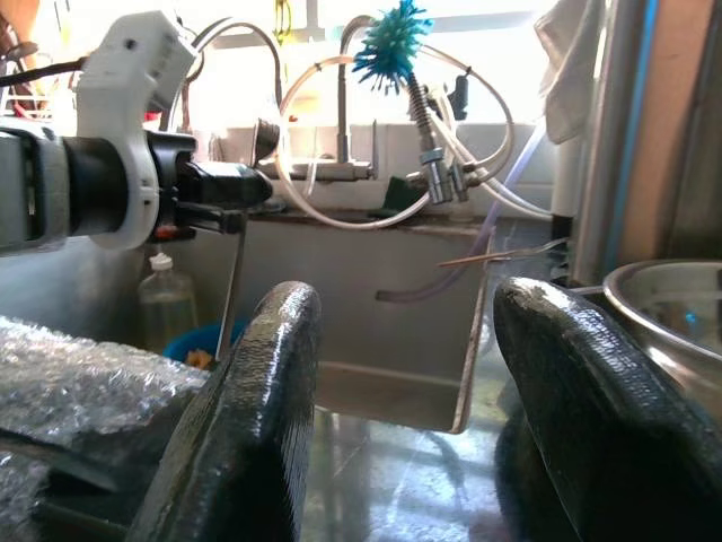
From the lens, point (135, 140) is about 226 millimetres away.
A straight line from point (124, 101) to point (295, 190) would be 407 millimetres long.
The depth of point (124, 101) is 223 millimetres.
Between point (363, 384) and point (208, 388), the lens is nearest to point (208, 388).
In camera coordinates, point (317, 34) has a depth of 653 millimetres.
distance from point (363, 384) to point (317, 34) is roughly 511 millimetres
